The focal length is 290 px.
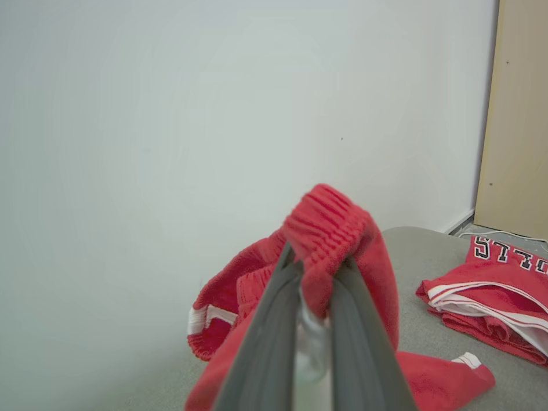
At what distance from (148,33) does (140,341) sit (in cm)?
45.2

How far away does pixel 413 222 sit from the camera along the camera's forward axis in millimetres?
897

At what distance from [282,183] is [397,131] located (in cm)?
40.2

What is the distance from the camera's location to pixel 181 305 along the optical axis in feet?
1.637

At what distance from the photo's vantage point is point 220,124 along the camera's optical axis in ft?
1.544

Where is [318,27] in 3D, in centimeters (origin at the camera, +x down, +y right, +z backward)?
(-34.3, 8.3, -52.7)

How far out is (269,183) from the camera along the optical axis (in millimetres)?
551

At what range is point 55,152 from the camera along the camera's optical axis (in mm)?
364

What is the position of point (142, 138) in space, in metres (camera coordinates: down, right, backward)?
(-0.093, -0.182, -0.414)

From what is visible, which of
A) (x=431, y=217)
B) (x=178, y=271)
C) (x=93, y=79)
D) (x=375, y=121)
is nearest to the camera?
(x=93, y=79)

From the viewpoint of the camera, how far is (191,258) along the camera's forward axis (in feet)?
1.618

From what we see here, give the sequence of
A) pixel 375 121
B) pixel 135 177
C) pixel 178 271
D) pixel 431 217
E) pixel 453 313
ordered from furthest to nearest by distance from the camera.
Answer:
pixel 431 217, pixel 375 121, pixel 178 271, pixel 135 177, pixel 453 313

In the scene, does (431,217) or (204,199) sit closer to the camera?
(204,199)

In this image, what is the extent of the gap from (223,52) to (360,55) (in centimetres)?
33.2

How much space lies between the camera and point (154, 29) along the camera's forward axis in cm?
38.6

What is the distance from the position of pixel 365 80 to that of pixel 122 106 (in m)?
0.504

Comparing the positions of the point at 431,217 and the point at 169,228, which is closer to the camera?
the point at 169,228

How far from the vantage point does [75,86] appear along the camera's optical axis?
35.6 centimetres

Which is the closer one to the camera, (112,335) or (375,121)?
(112,335)

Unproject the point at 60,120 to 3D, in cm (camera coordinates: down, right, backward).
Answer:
(-10.2, -25.4, -35.8)

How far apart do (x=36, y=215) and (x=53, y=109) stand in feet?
0.422

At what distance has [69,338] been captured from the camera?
0.411 m

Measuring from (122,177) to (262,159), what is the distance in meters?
0.226
